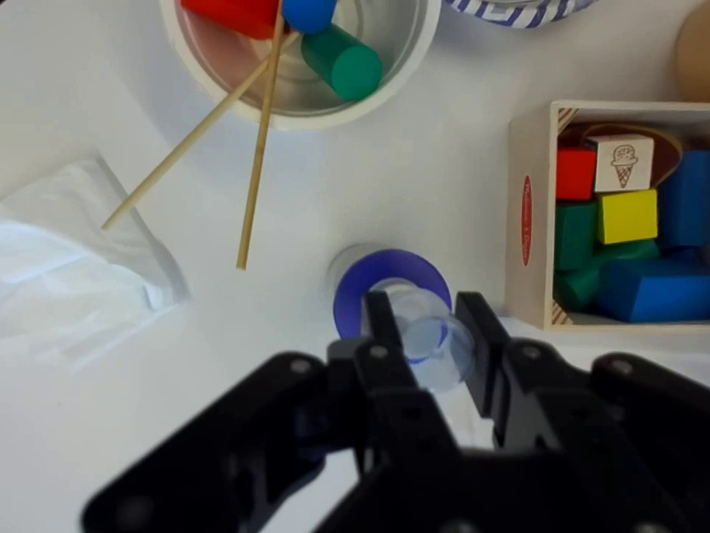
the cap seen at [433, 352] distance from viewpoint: 0.151 m
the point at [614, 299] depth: 0.364 m
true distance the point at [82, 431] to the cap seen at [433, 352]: 0.323 m
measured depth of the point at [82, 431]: 0.374 m
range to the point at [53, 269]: 0.343 m
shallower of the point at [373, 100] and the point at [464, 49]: The point at [373, 100]
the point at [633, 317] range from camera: 0.351 m
